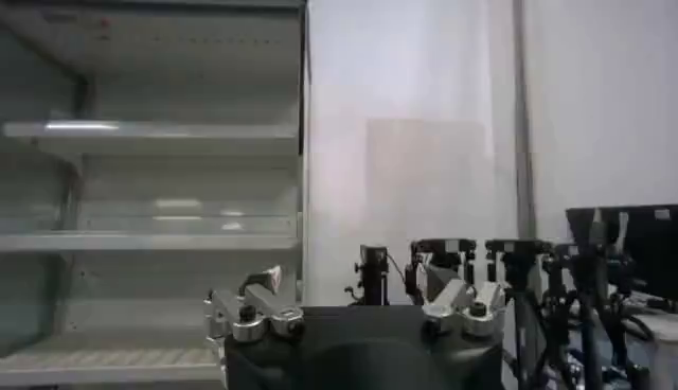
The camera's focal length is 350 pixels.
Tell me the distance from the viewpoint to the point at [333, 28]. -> Its depth is about 1751 mm.
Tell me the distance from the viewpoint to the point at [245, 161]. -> Its depth is about 1456 mm.
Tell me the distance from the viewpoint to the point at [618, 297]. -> Its depth is about 1175 mm.
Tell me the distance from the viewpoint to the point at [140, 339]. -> Its depth is about 1221 mm.
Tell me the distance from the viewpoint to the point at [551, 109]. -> Its depth is about 1807 mm.
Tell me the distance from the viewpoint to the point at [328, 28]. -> Its depth is about 1750 mm.
